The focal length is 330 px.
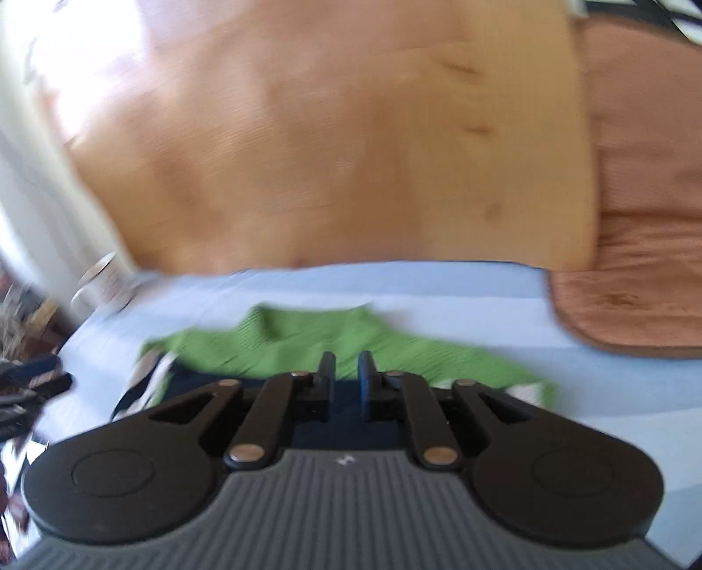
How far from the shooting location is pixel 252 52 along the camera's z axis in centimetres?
22.4

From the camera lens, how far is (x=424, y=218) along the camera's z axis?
29.1 cm

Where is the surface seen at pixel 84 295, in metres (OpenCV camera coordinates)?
(-0.456, 0.013, 0.417)

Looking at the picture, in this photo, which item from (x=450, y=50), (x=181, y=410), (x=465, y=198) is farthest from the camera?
(x=465, y=198)

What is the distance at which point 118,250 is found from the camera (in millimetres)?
490

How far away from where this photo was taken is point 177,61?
23.6 cm

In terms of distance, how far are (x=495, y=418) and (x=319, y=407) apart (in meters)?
0.049

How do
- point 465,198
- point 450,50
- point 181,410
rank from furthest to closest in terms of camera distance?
point 465,198
point 450,50
point 181,410

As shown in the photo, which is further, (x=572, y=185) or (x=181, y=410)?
(x=572, y=185)

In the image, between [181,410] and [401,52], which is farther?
[401,52]

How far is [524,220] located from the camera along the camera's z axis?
254mm

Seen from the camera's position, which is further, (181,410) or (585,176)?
(585,176)

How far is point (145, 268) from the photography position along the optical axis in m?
0.496

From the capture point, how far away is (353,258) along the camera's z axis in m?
0.349

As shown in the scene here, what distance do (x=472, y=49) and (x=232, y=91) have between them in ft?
0.709

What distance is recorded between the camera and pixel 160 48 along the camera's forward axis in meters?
0.228

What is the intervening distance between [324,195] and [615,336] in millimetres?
282

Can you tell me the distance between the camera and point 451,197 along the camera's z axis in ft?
0.881

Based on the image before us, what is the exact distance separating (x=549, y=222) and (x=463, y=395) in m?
0.237

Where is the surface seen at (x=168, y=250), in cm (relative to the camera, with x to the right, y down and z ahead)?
(-27.8, -5.7, 43.9)

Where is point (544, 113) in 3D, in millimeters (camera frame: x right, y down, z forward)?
(152, -137, 194)

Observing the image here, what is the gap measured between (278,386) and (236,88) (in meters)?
0.284

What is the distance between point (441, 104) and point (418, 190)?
0.266 feet
